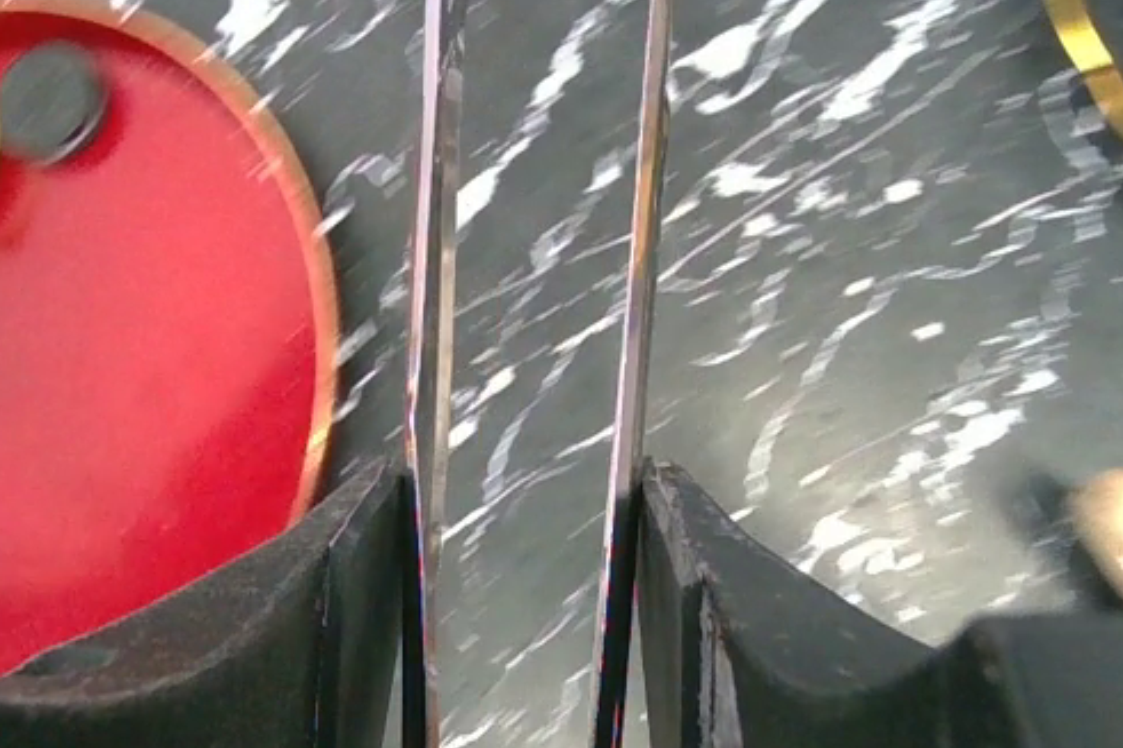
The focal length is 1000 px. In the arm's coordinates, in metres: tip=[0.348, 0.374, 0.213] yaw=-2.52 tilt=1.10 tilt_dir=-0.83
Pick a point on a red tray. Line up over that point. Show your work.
Red tray: at (33, 442)
Going straight down, the gripper lands at: (663, 531)
Gap right in the image ~ -0.242 m
Gap up in the image ~ 0.037 m
Image right, in the arm's axes = (cos(yaw), sin(yaw)) = (cos(-2.52), sin(-2.52)) = (-0.813, -0.582)
Image up, in the arm's axes = (-sin(yaw), cos(yaw)) = (0.582, -0.813)
Move = gap right * image right + gap up * image up = -0.242 * (-0.813, -0.582) + 0.037 * (0.582, -0.813) = (0.218, 0.111) m
New position = tip + move = (0.348, 0.374) + (0.218, 0.111) = (0.566, 0.485) m
Distance to move = sqrt(0.218**2 + 0.111**2) = 0.245 m
Already lined up (within 0.02 m)? 0.245 >= 0.02, so no
